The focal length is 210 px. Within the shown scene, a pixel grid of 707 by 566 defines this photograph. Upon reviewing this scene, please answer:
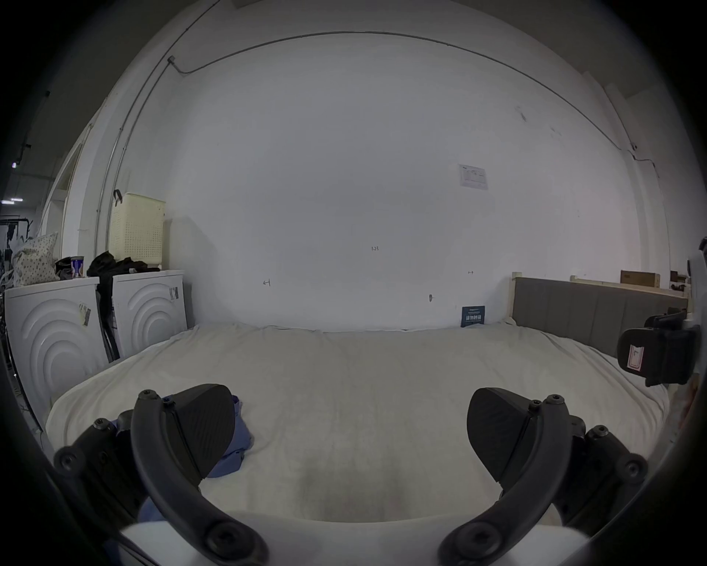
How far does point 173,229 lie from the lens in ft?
3.836

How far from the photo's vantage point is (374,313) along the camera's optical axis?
47.14 inches

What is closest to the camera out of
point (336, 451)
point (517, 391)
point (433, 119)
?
point (336, 451)

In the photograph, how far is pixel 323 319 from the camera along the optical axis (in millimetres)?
1201

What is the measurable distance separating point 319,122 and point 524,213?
1.561m

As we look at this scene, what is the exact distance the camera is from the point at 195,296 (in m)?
1.208

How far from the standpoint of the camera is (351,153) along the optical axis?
1120 mm

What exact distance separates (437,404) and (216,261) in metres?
1.413

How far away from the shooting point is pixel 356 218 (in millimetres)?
1159

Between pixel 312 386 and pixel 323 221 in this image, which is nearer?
pixel 312 386

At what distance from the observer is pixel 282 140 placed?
3.635 ft

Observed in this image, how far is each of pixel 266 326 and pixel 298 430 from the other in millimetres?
856

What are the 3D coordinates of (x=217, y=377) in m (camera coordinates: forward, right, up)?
(0.531, -0.430, -0.294)

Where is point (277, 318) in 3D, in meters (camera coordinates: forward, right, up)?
(1.205, -0.460, -0.206)

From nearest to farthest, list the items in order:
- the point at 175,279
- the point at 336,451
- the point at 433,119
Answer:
the point at 336,451 → the point at 175,279 → the point at 433,119

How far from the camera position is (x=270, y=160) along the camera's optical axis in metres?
1.123

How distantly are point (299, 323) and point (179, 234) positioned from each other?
114.6 cm

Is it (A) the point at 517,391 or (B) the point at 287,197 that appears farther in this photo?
(B) the point at 287,197

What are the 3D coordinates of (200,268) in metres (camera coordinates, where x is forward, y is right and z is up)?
(1.193, -1.059, 0.108)

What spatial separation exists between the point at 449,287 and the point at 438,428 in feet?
3.130

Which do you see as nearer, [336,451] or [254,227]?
[336,451]

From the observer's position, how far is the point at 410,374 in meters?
0.635

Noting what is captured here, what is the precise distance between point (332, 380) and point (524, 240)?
60.22 inches
